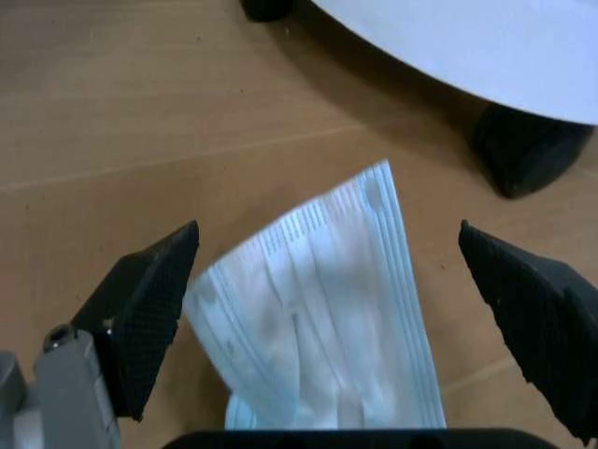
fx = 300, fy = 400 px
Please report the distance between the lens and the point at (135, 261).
About 9.0 centimeters.
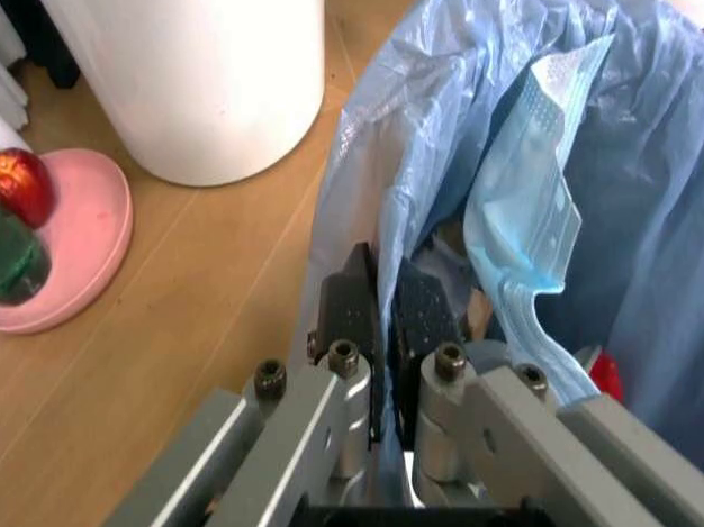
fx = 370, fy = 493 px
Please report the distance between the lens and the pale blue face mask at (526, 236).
About 17.0 centimeters.
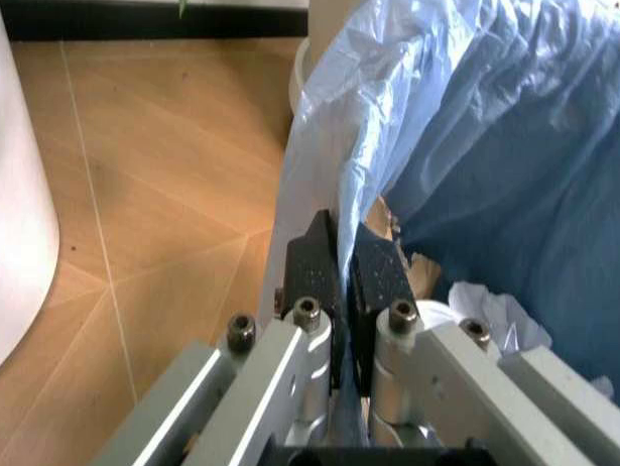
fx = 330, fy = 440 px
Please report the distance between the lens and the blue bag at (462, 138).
About 19.6 centimeters.
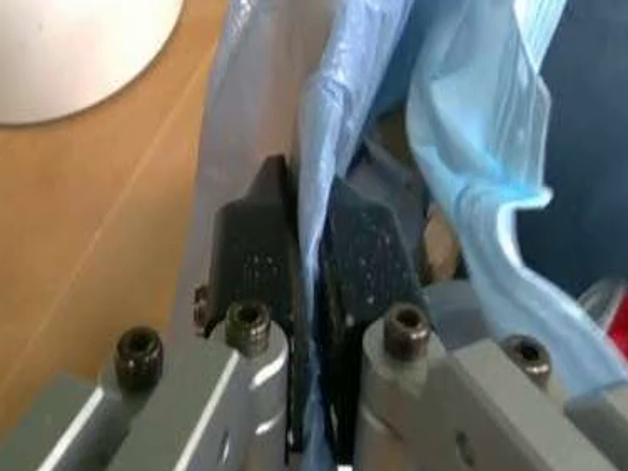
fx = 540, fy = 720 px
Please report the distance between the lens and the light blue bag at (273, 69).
About 13.8 centimeters.
